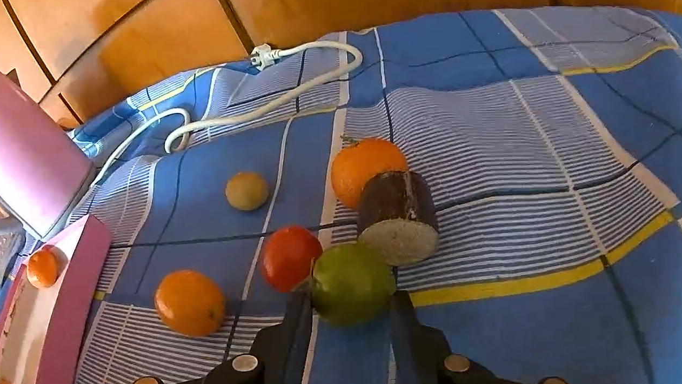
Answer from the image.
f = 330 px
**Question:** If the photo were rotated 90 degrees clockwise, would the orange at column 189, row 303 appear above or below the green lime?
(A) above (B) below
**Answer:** (A) above

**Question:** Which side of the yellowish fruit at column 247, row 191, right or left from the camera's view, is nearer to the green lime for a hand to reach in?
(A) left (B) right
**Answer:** (B) right

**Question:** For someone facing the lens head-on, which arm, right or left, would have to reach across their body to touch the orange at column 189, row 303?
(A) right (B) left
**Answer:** (B) left

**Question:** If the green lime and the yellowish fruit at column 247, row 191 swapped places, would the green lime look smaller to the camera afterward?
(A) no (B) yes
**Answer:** (B) yes

